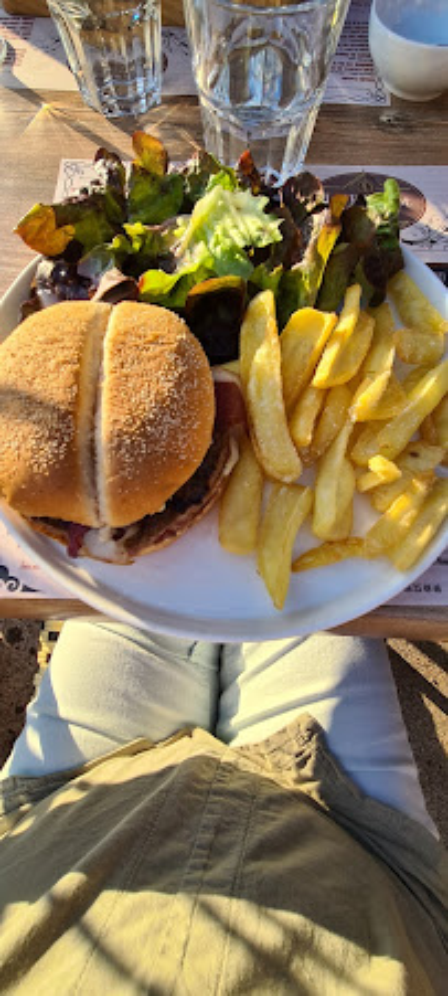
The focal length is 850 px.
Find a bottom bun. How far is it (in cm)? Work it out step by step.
Pixel: (151, 524)
Opposite edges: (69, 555), (237, 458)
Size in pixels = √((237 - 69)² + (555 - 458)²) = 194 px
Real size ≈ 10.5 cm
Depth = focal length · real size / size in pixels = 850 · 10.5 / 194 = 46.0 cm
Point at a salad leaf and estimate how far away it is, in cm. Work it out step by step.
Pixel: (212, 244)
Opposite edges: (144, 299), (265, 199)
Size in pixels = √((265 - 144)² + (299 - 199)²) = 157 px
Real size ≈ 9.7 cm
Depth = focal length · real size / size in pixels = 850 · 9.7 / 157 = 52.5 cm
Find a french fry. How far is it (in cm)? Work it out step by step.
Pixel: (270, 411)
Opposite edges: (254, 299), (279, 480)
Size in pixels = √((279 - 254)² + (480 - 299)²) = 183 px
Real size ≈ 9.8 cm
Depth = focal length · real size / size in pixels = 850 · 9.8 / 183 = 45.5 cm
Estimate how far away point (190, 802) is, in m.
0.516
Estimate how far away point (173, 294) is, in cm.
51.8
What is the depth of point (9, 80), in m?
0.686
